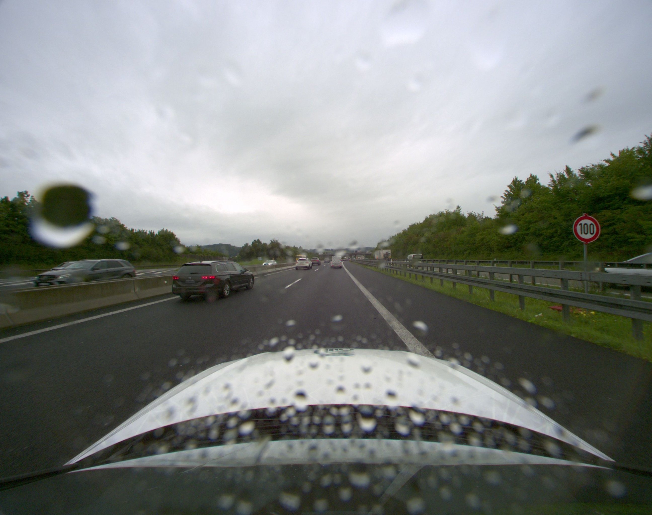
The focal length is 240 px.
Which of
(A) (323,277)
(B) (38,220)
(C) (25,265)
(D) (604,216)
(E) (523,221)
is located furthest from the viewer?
(B) (38,220)

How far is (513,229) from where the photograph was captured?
102 ft

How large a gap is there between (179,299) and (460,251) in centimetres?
4563

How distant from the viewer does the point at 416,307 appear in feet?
24.2

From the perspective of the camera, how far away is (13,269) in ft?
108

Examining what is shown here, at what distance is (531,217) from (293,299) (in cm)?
3096

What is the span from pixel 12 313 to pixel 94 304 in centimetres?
183

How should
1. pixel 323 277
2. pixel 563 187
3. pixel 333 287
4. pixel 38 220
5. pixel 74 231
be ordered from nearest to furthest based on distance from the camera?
1. pixel 333 287
2. pixel 323 277
3. pixel 563 187
4. pixel 38 220
5. pixel 74 231

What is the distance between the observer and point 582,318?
6.04 m

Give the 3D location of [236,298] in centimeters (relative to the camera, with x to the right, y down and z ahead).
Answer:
(-354, 158, 921)

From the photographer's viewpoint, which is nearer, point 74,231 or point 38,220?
point 38,220

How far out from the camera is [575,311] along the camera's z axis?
20.1 feet

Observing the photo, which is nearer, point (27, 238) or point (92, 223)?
point (27, 238)

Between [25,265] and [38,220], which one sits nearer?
[25,265]

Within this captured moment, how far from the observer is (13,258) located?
33772 millimetres

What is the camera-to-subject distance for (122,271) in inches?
640

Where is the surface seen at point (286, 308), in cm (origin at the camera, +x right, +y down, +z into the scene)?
(-131, 157, 735)

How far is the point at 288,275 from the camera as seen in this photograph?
21356mm

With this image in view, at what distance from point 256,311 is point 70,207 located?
204 feet

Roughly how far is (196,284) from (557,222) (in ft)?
105

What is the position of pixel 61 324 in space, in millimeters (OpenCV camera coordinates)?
(-6641, 1661, 6014)

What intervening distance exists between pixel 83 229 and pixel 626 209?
7541cm

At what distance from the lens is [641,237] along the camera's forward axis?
1732 centimetres
